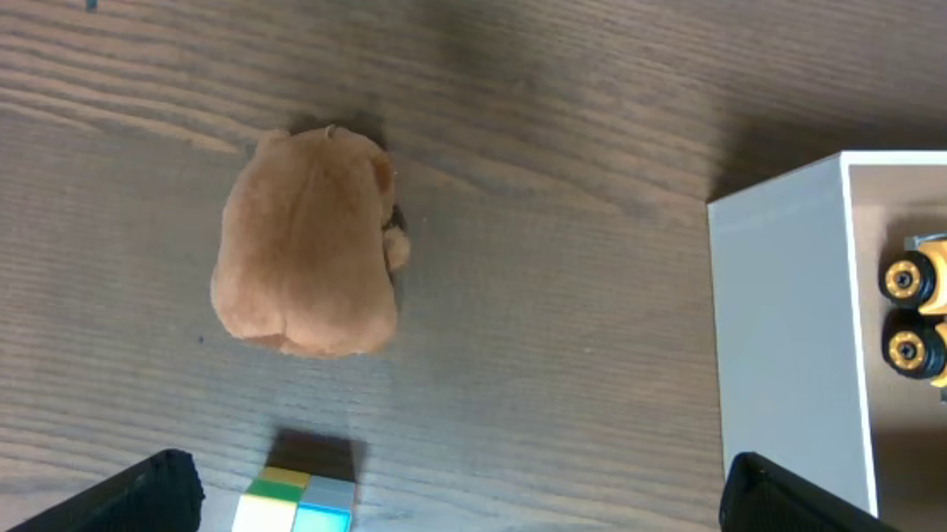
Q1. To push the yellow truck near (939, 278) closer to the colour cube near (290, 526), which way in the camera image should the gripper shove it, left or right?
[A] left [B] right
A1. A

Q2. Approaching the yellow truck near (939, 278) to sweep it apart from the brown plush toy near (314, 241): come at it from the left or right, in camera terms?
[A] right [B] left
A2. B

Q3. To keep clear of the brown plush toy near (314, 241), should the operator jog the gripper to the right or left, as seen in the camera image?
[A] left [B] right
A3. B

